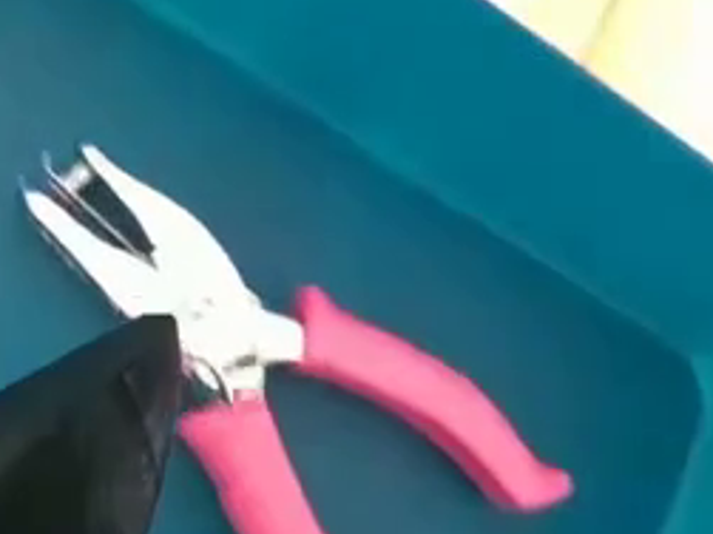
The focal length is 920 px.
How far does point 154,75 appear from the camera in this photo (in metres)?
0.21

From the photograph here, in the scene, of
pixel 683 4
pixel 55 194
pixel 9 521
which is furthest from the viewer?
pixel 683 4

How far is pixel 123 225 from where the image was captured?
0.20 metres

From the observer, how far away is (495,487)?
216 mm

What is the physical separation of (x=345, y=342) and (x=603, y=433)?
0.266 feet

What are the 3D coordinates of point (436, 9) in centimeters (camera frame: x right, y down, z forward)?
(1.6, -5.1, 17.9)

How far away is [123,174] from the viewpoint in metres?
0.19

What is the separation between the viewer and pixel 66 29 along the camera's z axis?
0.21 metres

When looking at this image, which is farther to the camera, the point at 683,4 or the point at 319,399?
the point at 683,4

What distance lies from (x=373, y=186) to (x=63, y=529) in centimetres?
15.8

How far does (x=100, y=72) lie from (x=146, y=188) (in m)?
0.04

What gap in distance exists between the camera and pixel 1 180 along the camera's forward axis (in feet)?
0.66

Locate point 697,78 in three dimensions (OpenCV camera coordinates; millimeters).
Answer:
(103, -57, 271)

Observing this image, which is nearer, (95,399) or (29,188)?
(95,399)

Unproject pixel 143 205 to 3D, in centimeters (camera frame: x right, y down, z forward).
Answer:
(-4.5, -1.3, 19.4)

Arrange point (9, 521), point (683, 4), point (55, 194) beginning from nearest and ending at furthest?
1. point (9, 521)
2. point (55, 194)
3. point (683, 4)

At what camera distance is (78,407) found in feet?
0.27

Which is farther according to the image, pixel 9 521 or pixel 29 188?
pixel 29 188

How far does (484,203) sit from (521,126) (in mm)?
37

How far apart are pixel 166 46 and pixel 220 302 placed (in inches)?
2.57

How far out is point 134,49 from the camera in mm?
215

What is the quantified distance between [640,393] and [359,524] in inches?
3.33

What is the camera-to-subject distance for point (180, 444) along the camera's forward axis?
20.6 centimetres
